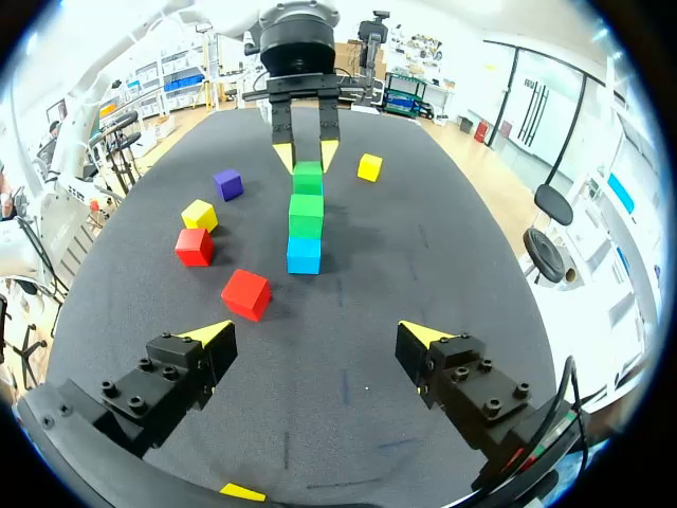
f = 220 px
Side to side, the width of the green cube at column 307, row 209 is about 29 millimeters.
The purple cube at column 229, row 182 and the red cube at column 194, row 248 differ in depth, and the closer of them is the red cube.
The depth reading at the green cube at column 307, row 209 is 192 millimeters.
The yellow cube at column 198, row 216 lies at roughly 218 millimeters from the camera.
